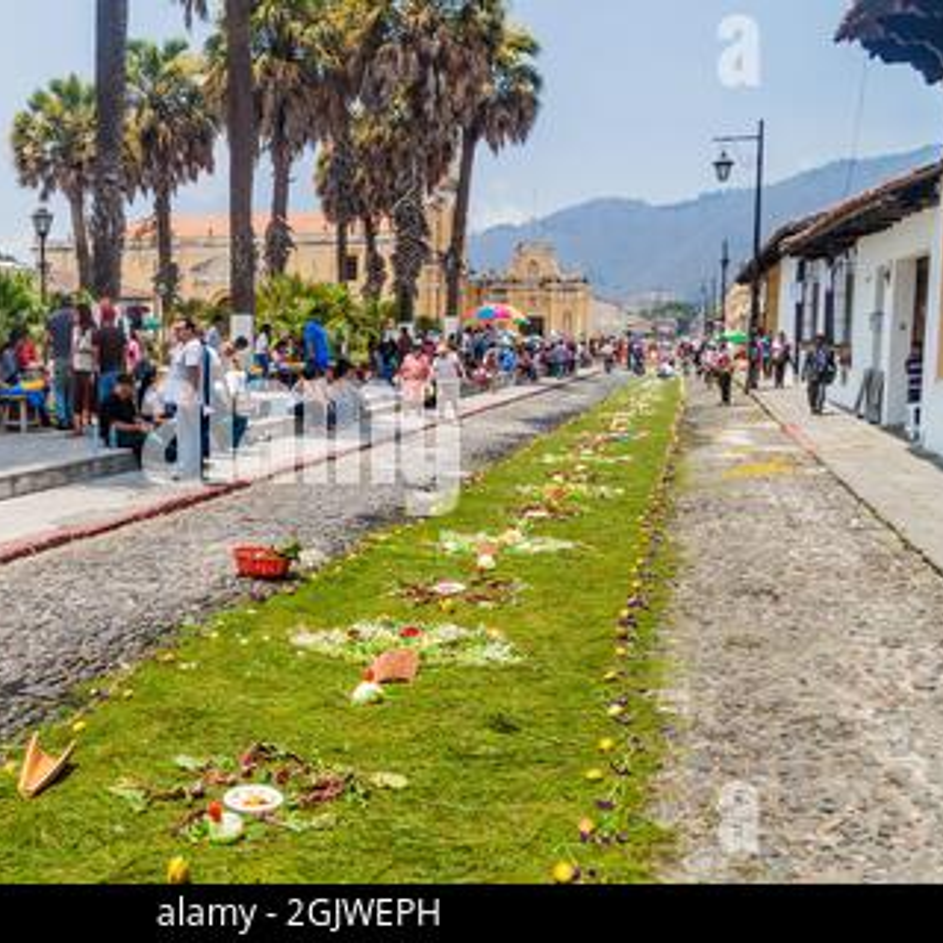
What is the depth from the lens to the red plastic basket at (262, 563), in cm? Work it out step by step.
Edge pixels: (234, 562), (291, 564)
Actual size parallel to the image plane: about 38.0 cm
Apparent size = sqrt((291 - 234)^2 + (564 - 562)^2) = 57 px
Focal length: about 1180 px
Distance = focal length * actual size / apparent size = 1180 * 38.0 / 57 = 786.7 cm
